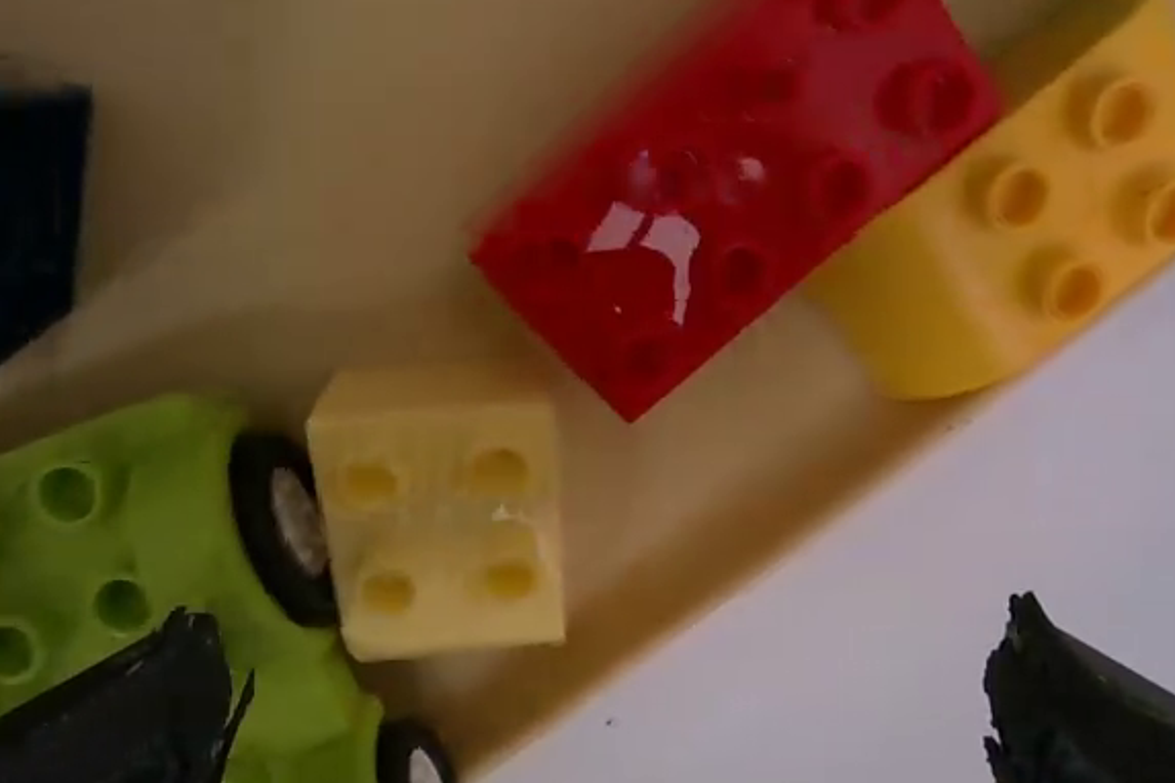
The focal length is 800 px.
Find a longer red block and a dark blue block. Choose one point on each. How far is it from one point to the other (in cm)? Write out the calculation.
Longer red block: at (737, 160), depth ≈ 9.9 cm
Dark blue block: at (7, 212), depth ≈ 9.0 cm
Gap in the image plane ≈ 8.5 cm
Depth gap = 9.9 - 9.0 = 0.9 cm
Straight-line distance = √(gap in the image plane² + depth gap²) = √(8.5² + 0.9²) = 8.5 cm
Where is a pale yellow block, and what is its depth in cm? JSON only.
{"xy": [439, 513], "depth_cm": 11.0}
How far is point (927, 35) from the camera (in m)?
0.10
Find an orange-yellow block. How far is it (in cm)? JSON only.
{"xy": [1044, 203], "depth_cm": 10.3}
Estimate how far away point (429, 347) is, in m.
0.12
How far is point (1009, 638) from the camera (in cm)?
9.1
